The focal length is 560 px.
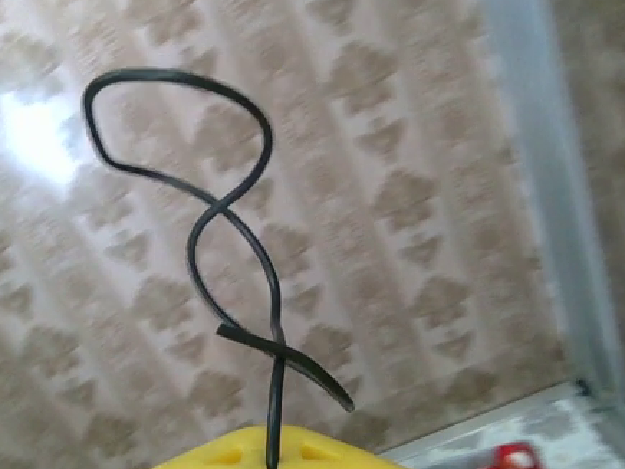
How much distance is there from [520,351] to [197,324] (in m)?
0.39

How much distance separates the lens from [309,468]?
75 millimetres

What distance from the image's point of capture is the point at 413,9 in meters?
0.53

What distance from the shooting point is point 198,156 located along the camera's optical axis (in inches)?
21.66

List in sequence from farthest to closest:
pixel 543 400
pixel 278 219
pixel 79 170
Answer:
pixel 543 400 > pixel 278 219 > pixel 79 170

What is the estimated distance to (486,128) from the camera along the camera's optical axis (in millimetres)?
586

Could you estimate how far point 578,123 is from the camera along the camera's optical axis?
0.54 metres

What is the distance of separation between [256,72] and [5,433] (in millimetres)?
513

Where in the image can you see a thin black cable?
[230,226]

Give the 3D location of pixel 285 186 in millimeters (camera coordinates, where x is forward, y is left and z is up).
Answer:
(576, 29, 49)

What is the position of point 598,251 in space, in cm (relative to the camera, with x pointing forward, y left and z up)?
(60.7, -29.6, -1.7)

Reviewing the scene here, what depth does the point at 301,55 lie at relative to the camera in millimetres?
529

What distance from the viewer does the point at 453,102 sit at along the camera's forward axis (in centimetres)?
57.1

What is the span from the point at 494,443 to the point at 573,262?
8.81 inches

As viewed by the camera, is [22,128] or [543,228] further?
[543,228]

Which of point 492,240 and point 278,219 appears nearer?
point 278,219

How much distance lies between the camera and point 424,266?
63.5cm

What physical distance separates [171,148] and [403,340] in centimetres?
34.2
